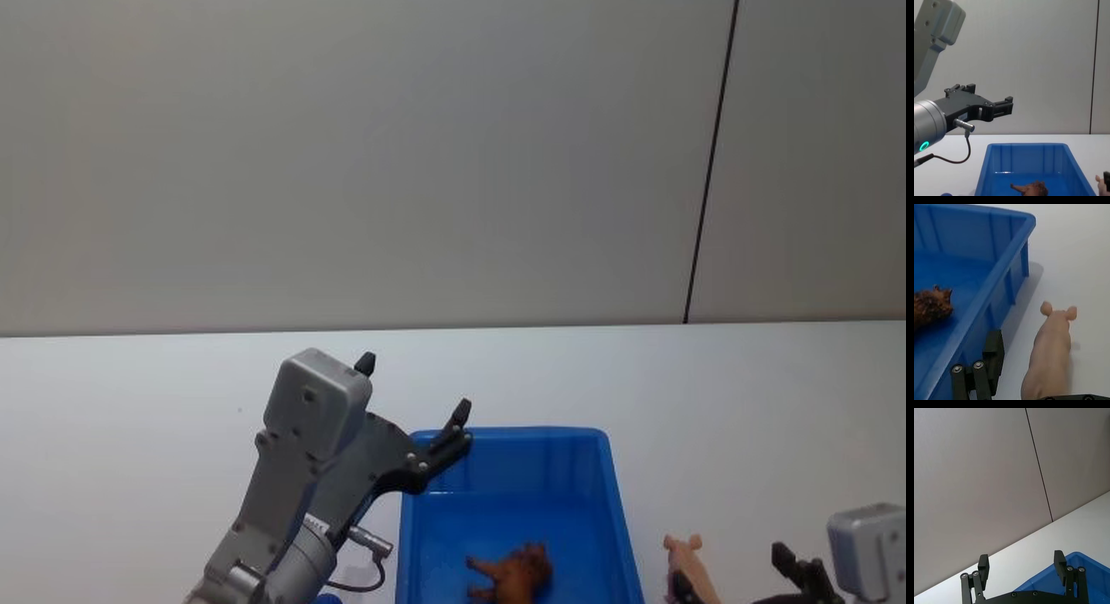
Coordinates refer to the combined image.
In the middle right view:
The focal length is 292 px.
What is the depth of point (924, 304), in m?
0.260
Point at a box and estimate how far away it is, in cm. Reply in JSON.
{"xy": [1009, 267], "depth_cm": 25.5}
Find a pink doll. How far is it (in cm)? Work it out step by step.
Pixel: (1051, 352)
Endpoints: (1032, 351), (1070, 355)
Apparent size = √((1070 - 1032)² + (355 - 351)²) = 38 px
True size ≈ 2.8 cm
Distance = focal length · true size / apparent size = 292 · 2.8 / 38 = 21.5 cm
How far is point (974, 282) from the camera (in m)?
0.331
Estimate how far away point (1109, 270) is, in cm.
35.6
